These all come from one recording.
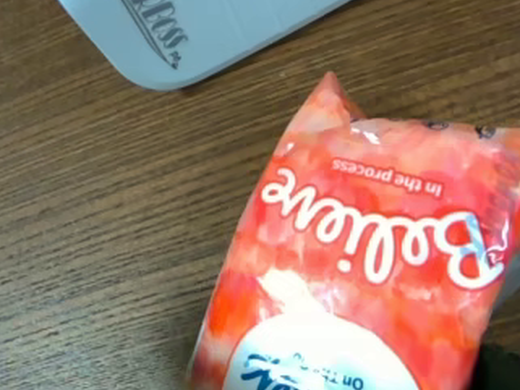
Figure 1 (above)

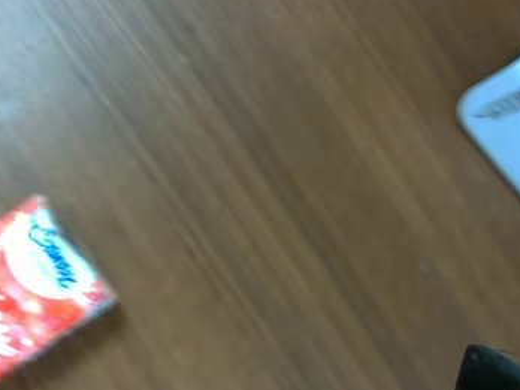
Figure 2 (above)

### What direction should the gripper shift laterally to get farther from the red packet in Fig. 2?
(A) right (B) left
A

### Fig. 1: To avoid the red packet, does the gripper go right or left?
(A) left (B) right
A

